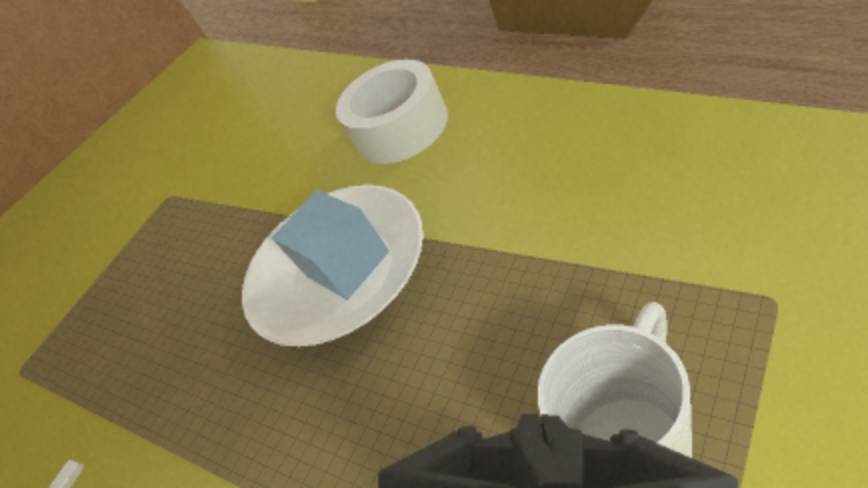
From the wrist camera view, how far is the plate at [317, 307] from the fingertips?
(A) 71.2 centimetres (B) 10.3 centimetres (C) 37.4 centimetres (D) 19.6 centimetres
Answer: C
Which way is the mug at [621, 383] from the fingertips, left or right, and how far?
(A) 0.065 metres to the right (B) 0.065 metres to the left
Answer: A
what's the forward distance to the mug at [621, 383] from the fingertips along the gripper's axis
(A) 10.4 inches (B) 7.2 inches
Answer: B
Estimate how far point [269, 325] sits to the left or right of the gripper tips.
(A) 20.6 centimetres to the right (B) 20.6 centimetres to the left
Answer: B
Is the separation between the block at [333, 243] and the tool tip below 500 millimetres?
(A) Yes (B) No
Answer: A
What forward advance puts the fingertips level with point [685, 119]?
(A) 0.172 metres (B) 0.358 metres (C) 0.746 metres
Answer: B
